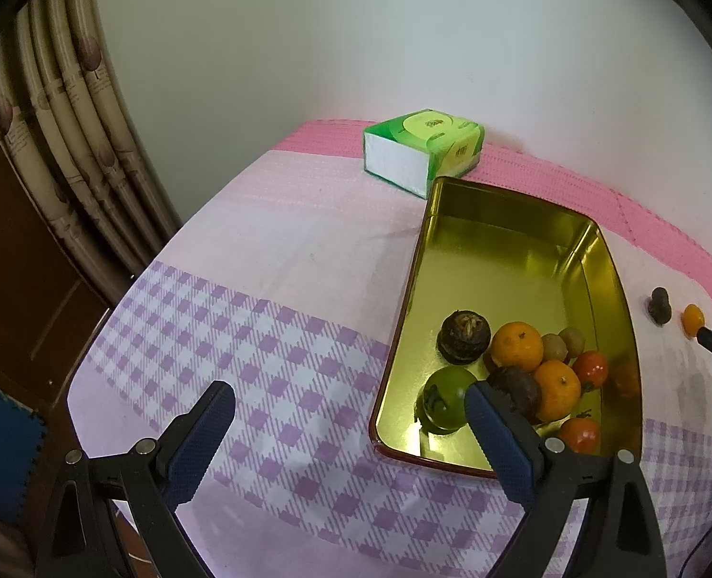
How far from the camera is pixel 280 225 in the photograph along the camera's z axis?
293mm

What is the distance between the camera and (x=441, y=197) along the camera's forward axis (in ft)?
0.87

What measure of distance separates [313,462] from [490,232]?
0.26 m

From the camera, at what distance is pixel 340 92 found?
43.8 centimetres

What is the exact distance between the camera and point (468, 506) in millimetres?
132

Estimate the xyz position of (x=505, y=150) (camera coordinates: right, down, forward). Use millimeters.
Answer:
(241, -225, 392)

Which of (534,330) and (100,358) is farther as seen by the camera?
(100,358)

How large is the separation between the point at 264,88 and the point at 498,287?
0.56 meters

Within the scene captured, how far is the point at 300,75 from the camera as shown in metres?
0.43

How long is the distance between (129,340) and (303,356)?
0.18 metres

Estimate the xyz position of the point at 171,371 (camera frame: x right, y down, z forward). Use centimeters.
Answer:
(-14.9, 6.5, 19.7)

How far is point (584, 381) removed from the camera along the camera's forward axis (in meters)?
0.15

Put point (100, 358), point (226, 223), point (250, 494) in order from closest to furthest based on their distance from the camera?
point (250, 494)
point (100, 358)
point (226, 223)

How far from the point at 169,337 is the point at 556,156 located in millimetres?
577

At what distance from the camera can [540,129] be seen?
0.35 meters

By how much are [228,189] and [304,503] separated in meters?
0.37

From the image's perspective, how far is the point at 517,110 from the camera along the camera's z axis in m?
0.34

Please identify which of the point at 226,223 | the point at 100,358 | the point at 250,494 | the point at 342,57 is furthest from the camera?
the point at 342,57

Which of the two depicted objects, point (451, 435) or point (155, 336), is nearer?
point (451, 435)

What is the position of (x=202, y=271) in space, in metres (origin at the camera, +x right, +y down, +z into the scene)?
(-0.151, -0.018, 0.261)

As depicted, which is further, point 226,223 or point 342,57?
point 342,57

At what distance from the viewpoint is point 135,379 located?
0.627 ft

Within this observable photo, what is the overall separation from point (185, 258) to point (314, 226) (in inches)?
5.67
